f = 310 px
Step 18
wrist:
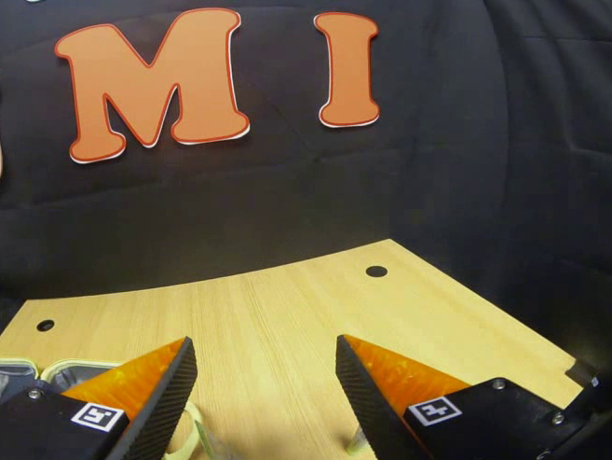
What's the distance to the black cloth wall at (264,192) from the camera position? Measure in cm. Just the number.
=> 61.2
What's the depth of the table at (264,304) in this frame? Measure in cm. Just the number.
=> 61.7
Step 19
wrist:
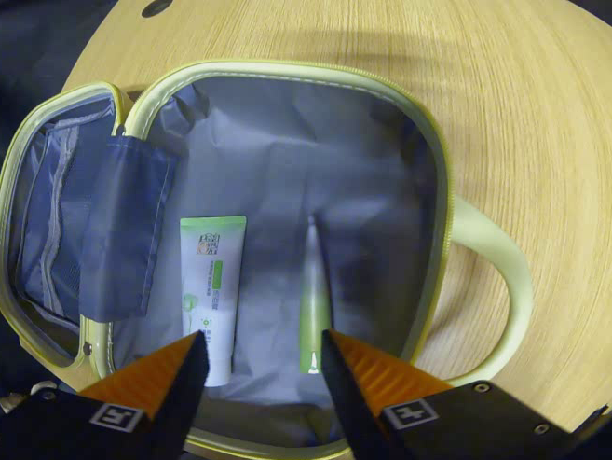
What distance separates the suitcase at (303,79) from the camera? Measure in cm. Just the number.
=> 16.8
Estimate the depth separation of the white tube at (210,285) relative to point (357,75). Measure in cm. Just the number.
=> 5.9
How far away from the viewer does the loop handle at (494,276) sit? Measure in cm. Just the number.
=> 21.2
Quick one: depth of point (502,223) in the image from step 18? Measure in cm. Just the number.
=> 75.9
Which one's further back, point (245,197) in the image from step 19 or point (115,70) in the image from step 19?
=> point (115,70) in the image from step 19
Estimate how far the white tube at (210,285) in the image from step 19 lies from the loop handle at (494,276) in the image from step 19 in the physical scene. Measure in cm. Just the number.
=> 23.0
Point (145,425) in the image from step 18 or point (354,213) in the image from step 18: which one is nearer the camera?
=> point (145,425) in the image from step 18
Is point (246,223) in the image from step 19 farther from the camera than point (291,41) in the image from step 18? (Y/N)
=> N
